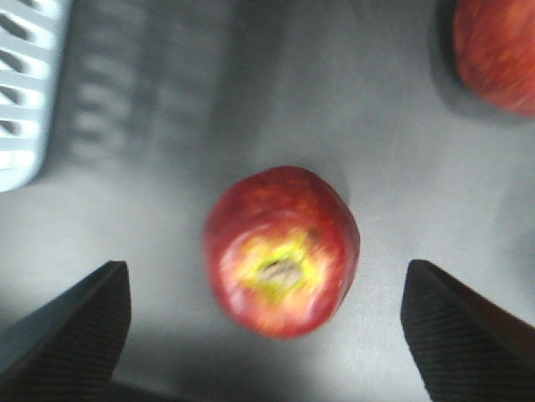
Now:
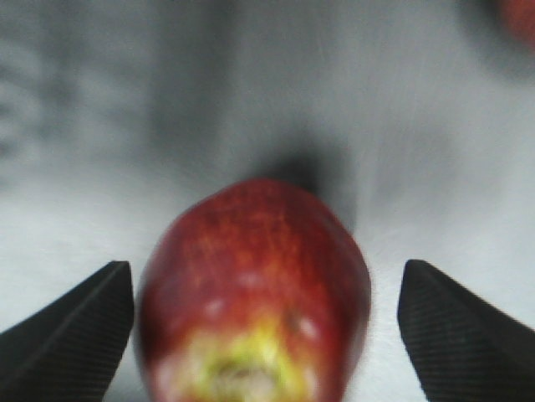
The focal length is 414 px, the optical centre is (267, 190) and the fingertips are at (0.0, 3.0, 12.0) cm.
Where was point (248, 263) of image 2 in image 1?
[287, 204]
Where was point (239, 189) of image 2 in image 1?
[277, 169]
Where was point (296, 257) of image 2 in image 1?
[316, 204]
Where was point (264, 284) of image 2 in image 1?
[297, 216]
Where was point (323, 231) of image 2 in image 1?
[330, 195]
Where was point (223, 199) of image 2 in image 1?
[266, 174]
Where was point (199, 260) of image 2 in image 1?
[255, 202]
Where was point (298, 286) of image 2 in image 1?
[318, 219]
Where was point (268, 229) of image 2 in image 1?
[299, 188]
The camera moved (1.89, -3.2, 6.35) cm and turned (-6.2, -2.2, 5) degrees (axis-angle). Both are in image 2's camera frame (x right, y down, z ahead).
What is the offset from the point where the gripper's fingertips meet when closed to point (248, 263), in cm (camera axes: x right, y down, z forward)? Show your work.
In image 1: (287, 204)
Lens distortion: small
Corrected for the turn = (287, 204) rotated by (6.2, 2.2, -5) degrees = (302, 157)
Shift in y = 157 - 263 = -106 px
Pixels from centre = 157 - 190 = -33 px
Depth = (focal length * move down - pixels from centre * move ahead) / shift = (414 * (-3.2) - (-33) * 6.35) / (-106) = (-1324.8 - (-209.55)) / (-106) = -1115.25 / (-106) = 10.5 cm
Right of the camera = (x - centre x) * depth / focal length = (248 - 267) * 10.5 / 414 = -0.5 cm
Down from the camera = (y - centre y) * depth / focal length = (263 - 190) * 10.5 / 414 = 1.9 cm
From the fingertips = (right, down, depth) - fingertips = (-0.5, 1.9, 10.5) - (0.0, 3.0, 12.0) = (-0.5, -1.1, -1.5) cm
Between the fingers? maybe
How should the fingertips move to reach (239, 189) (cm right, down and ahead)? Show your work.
In image 1: (277, 169)
Lens distortion: small
Corrected for the turn = (277, 169) rotated by (6.2, 2.2, -5) degrees = (289, 122)
Shift in y = 122 - 189 = -67 px
Pixels from centre = 122 - 190 = -68 px
Depth = (focal length * move down - pixels from centre * move ahead) / shift = (414 * (-3.2) - (-68) * 6.35) / (-67) = (-1324.8 - (-431.8)) / (-67) = -893 / (-67) = 13.3 cm
Right of the camera = (x - centre x) * depth / focal length = (239 - 267) * 13.3 / 414 = -0.9 cm
Down from the camera = (y - centre y) * depth / focal length = (189 - 190) * 13.3 / 414 = 0.0 cm
From the fingertips = (right, down, depth) - fingertips = (-0.9, 0.0, 13.3) - (0.0, 3.0, 12.0) = (-0.9, -3.0, 1.3) cm
Between the fingers? no
